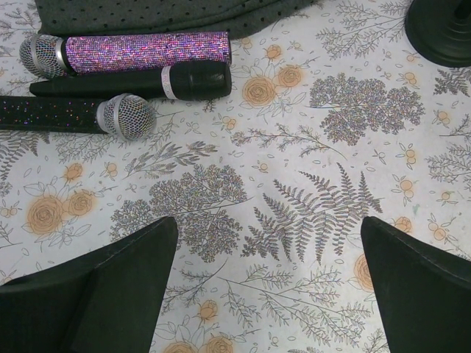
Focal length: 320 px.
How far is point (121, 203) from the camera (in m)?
0.351
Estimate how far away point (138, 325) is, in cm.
10.5
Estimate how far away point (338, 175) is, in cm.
34.8
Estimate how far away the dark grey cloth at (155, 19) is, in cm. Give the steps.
Actual size ≈ 28.0 cm
Edges: (40, 19), (280, 19)
Size in pixels = 280 - 40 = 240 px
Distance from the camera = focal length · actual size / size in pixels = 320 · 28.0 / 240 = 37.3 cm
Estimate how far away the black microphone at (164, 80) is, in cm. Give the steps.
Actual size ≈ 20.8 cm
Edges: (50, 80), (231, 80)
Size in pixels = 231 - 50 = 181 px
Distance from the camera = focal length · actual size / size in pixels = 320 · 20.8 / 181 = 36.8 cm
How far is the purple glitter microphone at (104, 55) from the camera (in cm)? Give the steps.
Actual size ≈ 23.2 cm
Edges: (21, 57), (230, 53)
Size in pixels = √((230 - 21)² + (57 - 53)²) = 209 px
Distance from the camera = focal length · actual size / size in pixels = 320 · 23.2 / 209 = 35.5 cm
